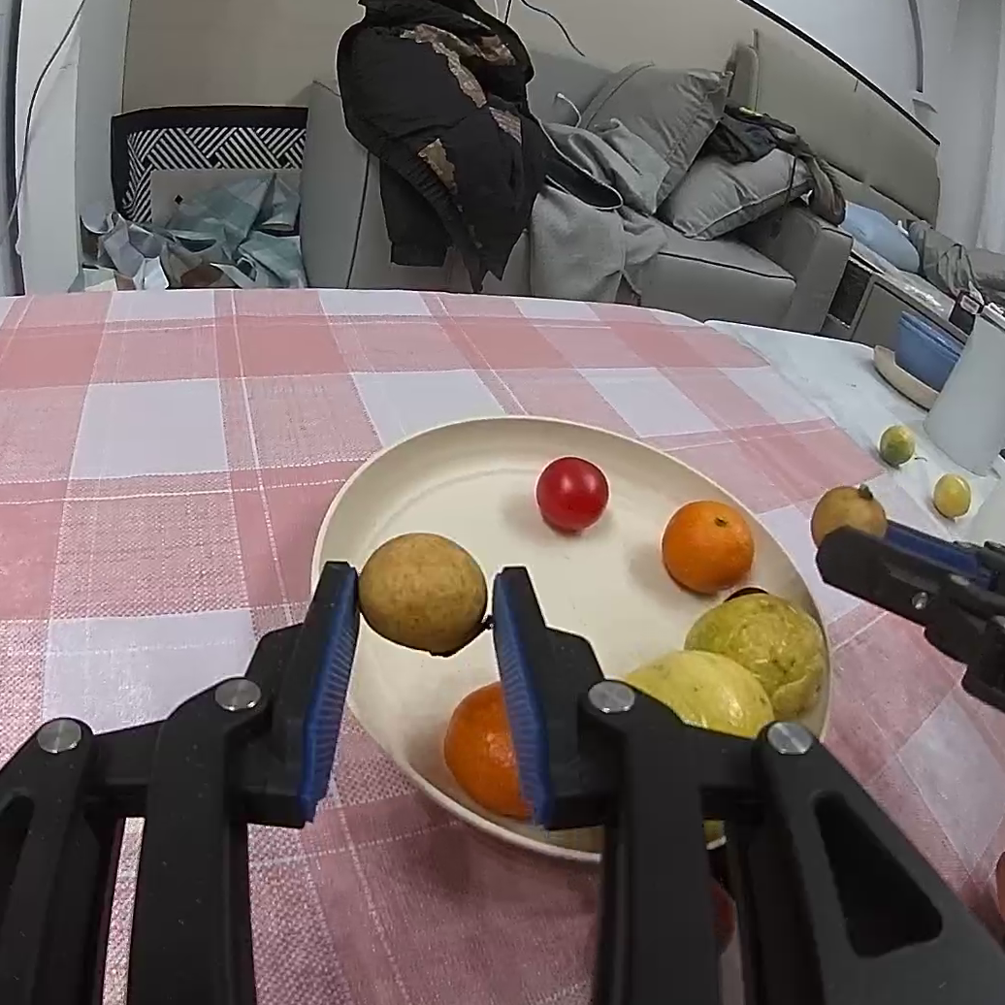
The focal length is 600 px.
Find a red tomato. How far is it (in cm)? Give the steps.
Location: (572, 487)
Edge pixels: (572, 457), (572, 532)
Size in the image = 532 − 457 = 75 px
Physical size ≈ 3.1 cm
Depth = focal length × physical size / size in the image = 600 × 3.1 / 75 = 24.8 cm
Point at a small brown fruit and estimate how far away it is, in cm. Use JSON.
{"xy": [847, 504], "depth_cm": 15.3}
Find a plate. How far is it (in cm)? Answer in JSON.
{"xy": [465, 482], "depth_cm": 25.4}
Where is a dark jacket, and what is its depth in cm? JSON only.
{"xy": [432, 76], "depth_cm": 80.8}
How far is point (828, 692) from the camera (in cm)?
16.0
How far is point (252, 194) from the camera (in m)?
1.490
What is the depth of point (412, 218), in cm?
86.6
